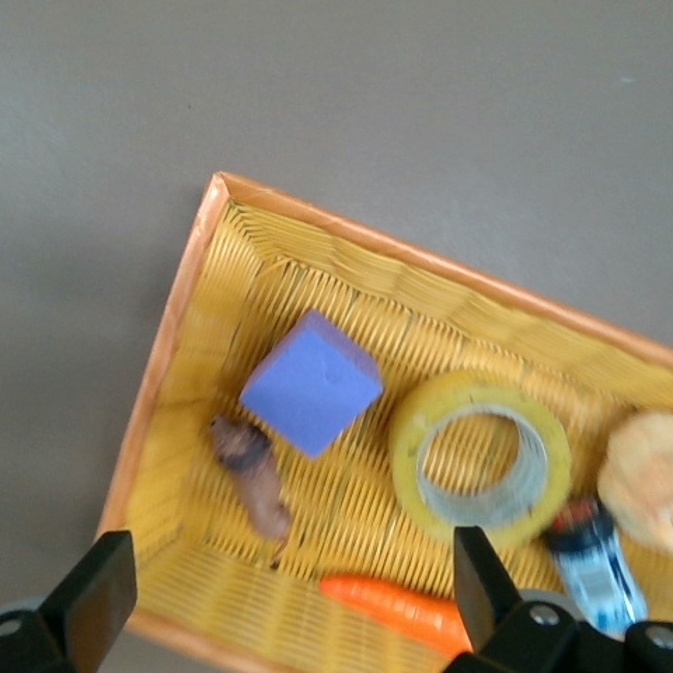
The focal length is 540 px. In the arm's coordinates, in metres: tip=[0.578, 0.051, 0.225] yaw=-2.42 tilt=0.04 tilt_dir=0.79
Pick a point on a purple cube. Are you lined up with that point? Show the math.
Purple cube: at (317, 382)
Where the gripper would land: (320, 408)
Gap right in the image ≈ -0.002 m
Gap up in the image ≈ 0.016 m
Image right, in the arm's axes = (cos(yaw), sin(yaw)) = (cos(-2.42), sin(-2.42)) = (-0.751, -0.661)
Image up, in the arm's axes = (-sin(yaw), cos(yaw)) = (0.661, -0.751)
Move = gap right × image right + gap up × image up = -0.002 × (-0.751, -0.661) + 0.016 × (0.661, -0.751) = (0.012, -0.011) m
New position = tip + move = (0.578, 0.051) + (0.012, -0.011) = (0.590, 0.040) m
Distance to move = √(0.012² + (-0.011)²) = 0.016 m
Lined up (within 0.02 m)? 0.016 < 0.02, so yes
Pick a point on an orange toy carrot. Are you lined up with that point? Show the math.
Orange toy carrot: at (422, 617)
Where the gripper would land: (320, 408)
Gap right in the image ≈ 0.066 m
Gap up in the image ≈ -0.162 m
Image right, in the arm's axes = (cos(yaw), sin(yaw)) = (cos(-2.42), sin(-2.42)) = (-0.751, -0.661)
Image up, in the arm's axes = (-sin(yaw), cos(yaw)) = (0.661, -0.751)
Move = gap right × image right + gap up × image up = 0.066 × (-0.751, -0.661) + (-0.162) × (0.661, -0.751) = (-0.157, 0.078) m
New position = tip + move = (0.578, 0.051) + (-0.157, 0.078) = (0.421, 0.129) m
Distance to move = √((-0.157)² + 0.078²) = 0.175 m
Lined up (within 0.02 m)? 0.175 ≥ 0.02, so no
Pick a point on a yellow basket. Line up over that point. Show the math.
Yellow basket: at (267, 258)
Where the gripper would land: (320, 408)
Gap right in the image ≈ -0.036 m
Gap up in the image ≈ 0.089 m
Image right, in the arm's axes = (cos(yaw), sin(yaw)) = (cos(-2.42), sin(-2.42)) = (-0.751, -0.661)
Image up, in the arm's axes = (-sin(yaw), cos(yaw)) = (0.661, -0.751)
Move = gap right × image right + gap up × image up = -0.036 × (-0.751, -0.661) + 0.089 × (0.661, -0.751) = (0.086, -0.043) m
New position = tip + move = (0.578, 0.051) + (0.086, -0.043) = (0.664, 0.008) m
Distance to move = √(0.086² + (-0.043)²) = 0.096 m
Lined up before moving (within 0.02 m)? 0.096 ≥ 0.02, so no
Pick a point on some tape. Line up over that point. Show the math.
Tape: at (519, 505)
Where the gripper would land: (320, 408)
Gap right in the image ≈ 0.127 m
Gap up in the image ≈ -0.075 m
Image right, in the arm's axes = (cos(yaw), sin(yaw)) = (cos(-2.42), sin(-2.42)) = (-0.751, -0.661)
Image up, in the arm's axes = (-sin(yaw), cos(yaw)) = (0.661, -0.751)
Move = gap right × image right + gap up × image up = 0.127 × (-0.751, -0.661) + (-0.075) × (0.661, -0.751) = (-0.145, -0.028) m
New position = tip + move = (0.578, 0.051) + (-0.145, -0.028) = (0.433, 0.023) m
Distance to move = √((-0.145)² + (-0.028)²) = 0.148 m
Lined up before moving (within 0.02 m)? 0.148 ≥ 0.02, so no
